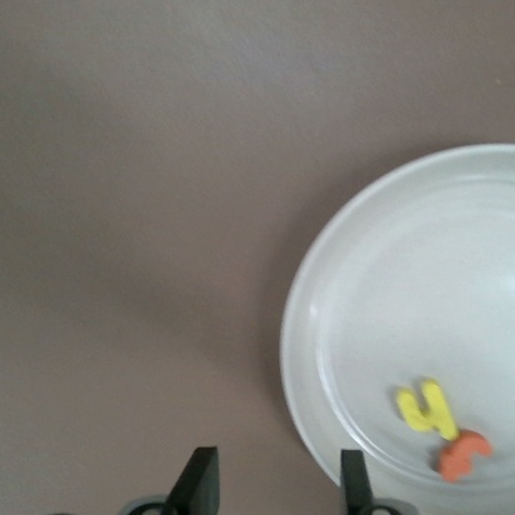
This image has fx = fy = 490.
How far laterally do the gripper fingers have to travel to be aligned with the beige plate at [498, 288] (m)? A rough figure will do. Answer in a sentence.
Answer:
The lateral move that lines the hand up with the beige plate is 0.11 m to the right.
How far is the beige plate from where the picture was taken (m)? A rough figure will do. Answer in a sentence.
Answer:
The z-distance from the camera to the beige plate is 0.25 m.
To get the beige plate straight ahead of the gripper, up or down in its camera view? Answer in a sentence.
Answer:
Seen from the hand camera, aiming at the beige plate calls for a shift up.
